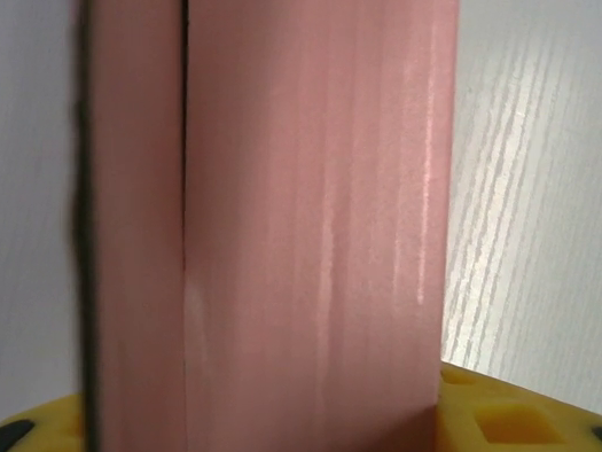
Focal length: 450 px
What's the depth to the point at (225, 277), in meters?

Roughly 0.065 m from the viewpoint.

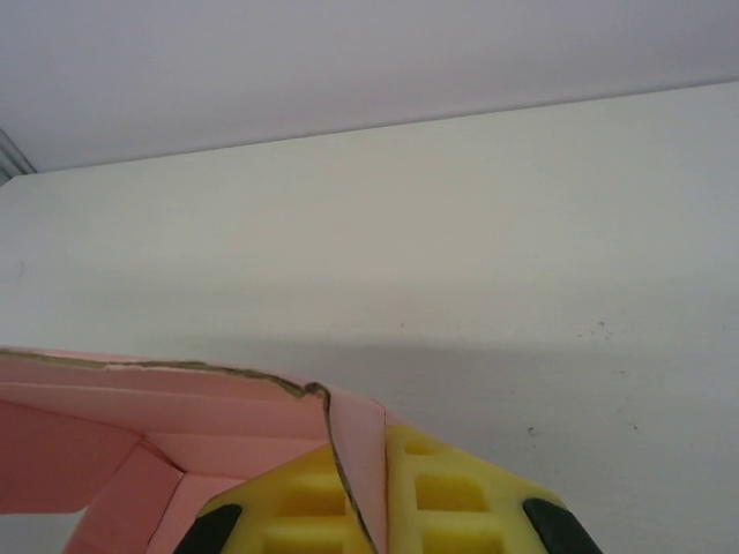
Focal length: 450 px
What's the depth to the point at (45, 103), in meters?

Roughly 0.562 m from the viewpoint.

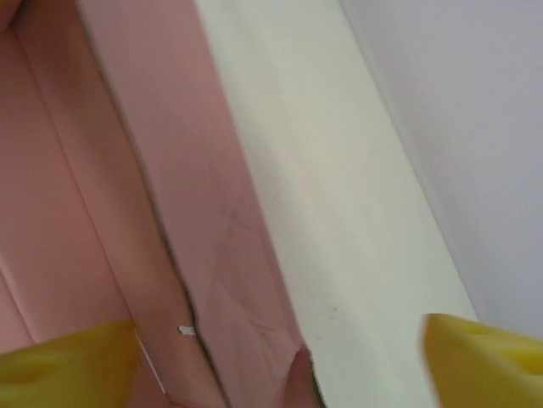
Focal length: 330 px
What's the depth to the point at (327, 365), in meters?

Roughly 0.264 m from the viewpoint.

